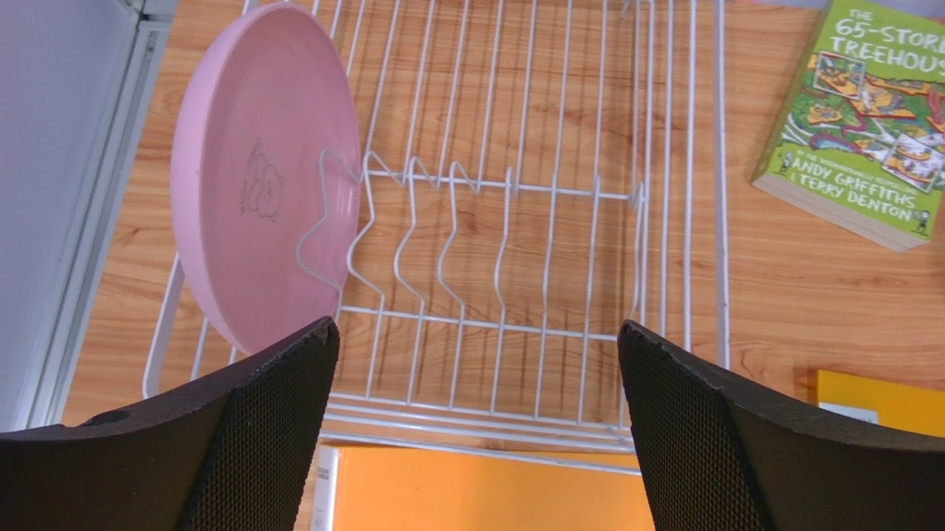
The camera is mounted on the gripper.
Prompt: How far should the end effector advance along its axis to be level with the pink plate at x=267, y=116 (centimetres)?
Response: 15.5cm

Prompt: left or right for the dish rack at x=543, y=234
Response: Right

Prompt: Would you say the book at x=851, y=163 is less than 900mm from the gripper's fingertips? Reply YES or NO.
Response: YES

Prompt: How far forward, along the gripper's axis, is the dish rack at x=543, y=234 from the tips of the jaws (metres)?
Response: 0.192m

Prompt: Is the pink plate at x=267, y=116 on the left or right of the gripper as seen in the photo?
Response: Left

